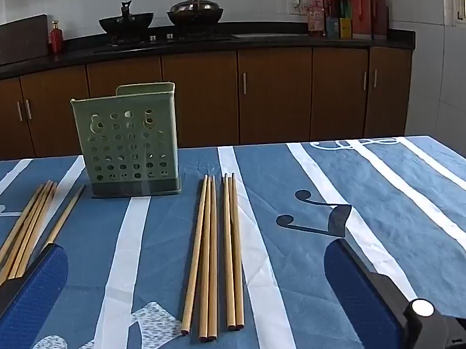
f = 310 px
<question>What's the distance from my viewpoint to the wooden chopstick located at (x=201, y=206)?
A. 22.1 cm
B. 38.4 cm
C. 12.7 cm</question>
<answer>B</answer>
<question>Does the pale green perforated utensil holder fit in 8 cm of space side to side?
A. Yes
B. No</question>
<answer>B</answer>
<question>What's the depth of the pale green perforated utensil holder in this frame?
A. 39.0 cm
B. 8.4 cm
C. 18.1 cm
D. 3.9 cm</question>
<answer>A</answer>
